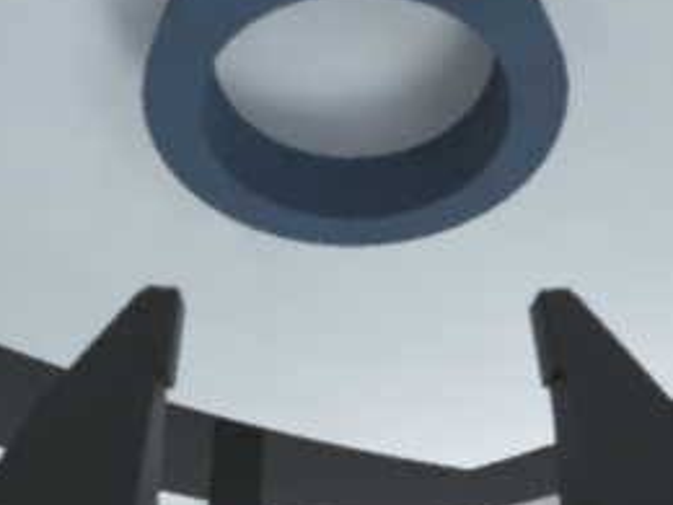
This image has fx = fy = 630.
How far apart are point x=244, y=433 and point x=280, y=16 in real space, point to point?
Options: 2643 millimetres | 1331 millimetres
2643 millimetres
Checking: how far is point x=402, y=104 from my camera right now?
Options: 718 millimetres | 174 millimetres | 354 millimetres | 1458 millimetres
174 millimetres
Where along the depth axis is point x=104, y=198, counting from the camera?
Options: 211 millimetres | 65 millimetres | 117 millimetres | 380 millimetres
211 millimetres
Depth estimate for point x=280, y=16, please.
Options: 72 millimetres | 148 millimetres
148 millimetres
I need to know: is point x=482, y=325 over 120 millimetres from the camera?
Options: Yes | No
Yes
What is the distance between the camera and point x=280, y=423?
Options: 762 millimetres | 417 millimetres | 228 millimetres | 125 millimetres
417 millimetres
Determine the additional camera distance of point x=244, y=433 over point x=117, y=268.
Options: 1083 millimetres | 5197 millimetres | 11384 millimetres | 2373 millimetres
2373 millimetres
